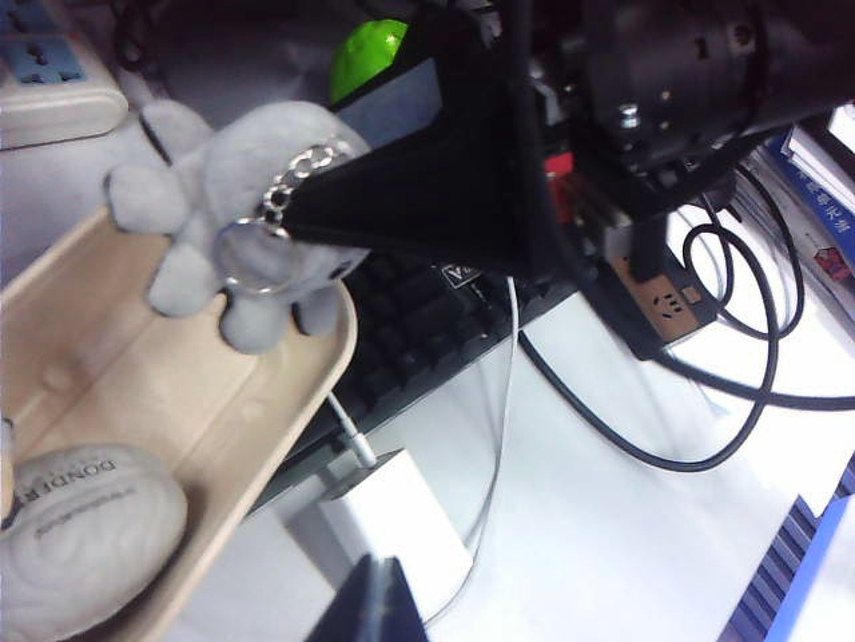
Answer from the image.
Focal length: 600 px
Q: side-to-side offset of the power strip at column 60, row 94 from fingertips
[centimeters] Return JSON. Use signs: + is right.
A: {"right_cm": -19.9}
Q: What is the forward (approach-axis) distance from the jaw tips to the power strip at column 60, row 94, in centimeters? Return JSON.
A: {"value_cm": 28.3}
